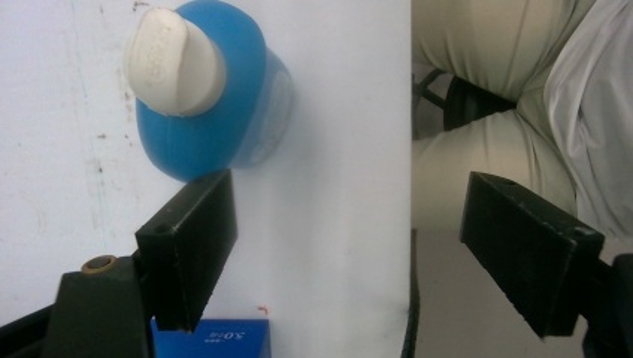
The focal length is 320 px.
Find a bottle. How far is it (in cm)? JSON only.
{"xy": [209, 81], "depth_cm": 11.9}
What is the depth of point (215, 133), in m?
0.138
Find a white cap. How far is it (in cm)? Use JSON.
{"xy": [175, 69], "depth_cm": 10.7}
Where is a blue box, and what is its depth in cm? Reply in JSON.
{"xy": [224, 339], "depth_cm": 29.4}
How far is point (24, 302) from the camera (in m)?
0.322
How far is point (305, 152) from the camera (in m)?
0.300
